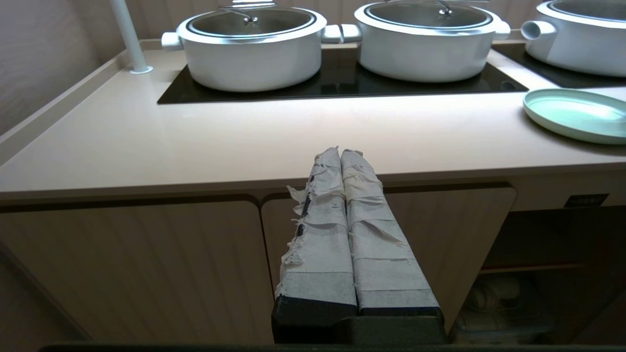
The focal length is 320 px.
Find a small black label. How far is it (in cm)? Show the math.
Pixel: (583, 201)
Edges: (566, 202), (604, 200)
Apparent size = sqrt((604 - 566)^2 + (202 - 200)^2) = 38 px
True size: about 6.8 cm
Depth = focal length * true size / apparent size = 320 * 6.8 / 38 = 57.3 cm
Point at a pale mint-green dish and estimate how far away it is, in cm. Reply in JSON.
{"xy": [579, 114], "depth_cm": 62.5}
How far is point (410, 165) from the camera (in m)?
0.49
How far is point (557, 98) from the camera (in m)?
0.66
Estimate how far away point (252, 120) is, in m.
0.62
